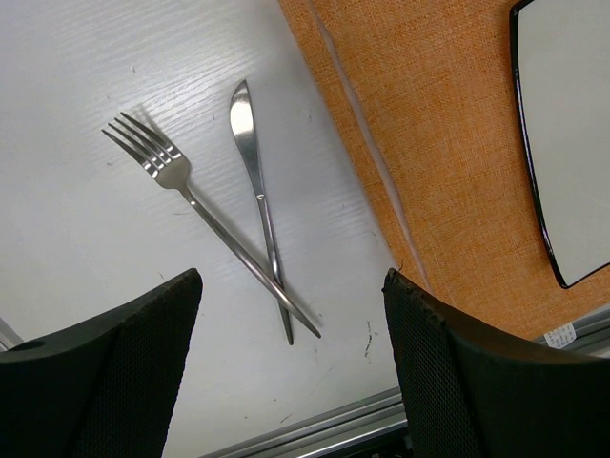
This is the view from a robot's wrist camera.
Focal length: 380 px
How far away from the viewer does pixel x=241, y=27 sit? 22.6 cm
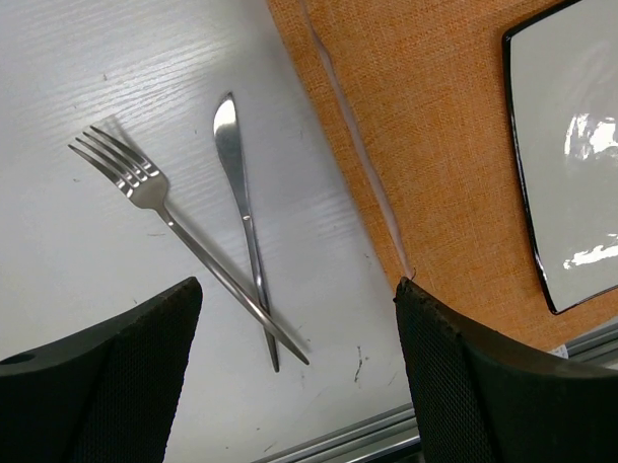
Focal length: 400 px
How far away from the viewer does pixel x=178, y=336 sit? 12.5 cm
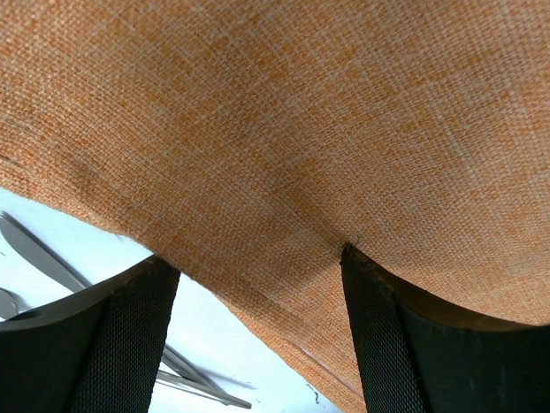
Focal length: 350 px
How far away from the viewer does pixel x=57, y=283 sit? 18.2 cm
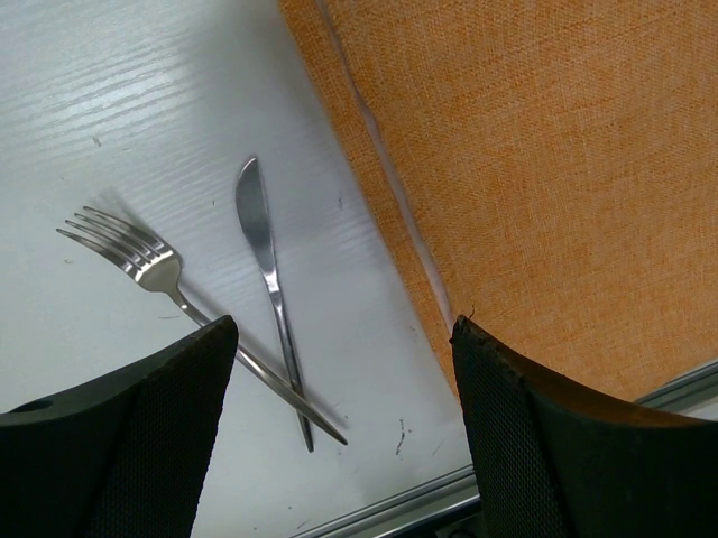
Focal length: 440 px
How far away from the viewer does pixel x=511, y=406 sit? 9.1 cm
